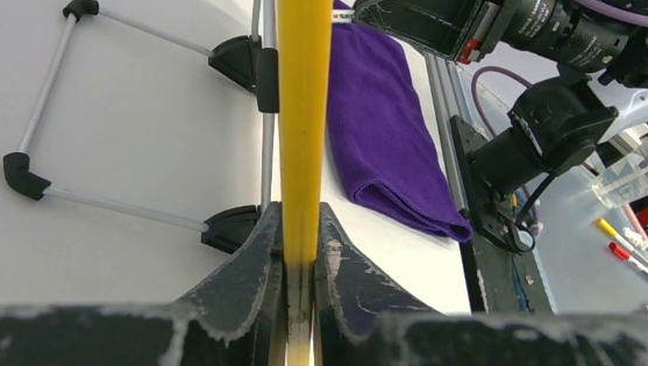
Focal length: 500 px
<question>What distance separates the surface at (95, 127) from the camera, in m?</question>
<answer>about 0.273 m</answer>
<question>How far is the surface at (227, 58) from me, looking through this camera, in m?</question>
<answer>about 0.369 m</answer>
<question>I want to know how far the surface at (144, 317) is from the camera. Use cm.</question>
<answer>about 3.4 cm</answer>
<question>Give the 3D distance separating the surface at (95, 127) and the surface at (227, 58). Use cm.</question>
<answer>about 12.7 cm</answer>
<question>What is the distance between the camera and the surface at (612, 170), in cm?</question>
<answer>about 92.7 cm</answer>
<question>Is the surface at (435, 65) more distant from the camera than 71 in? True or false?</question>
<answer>false</answer>
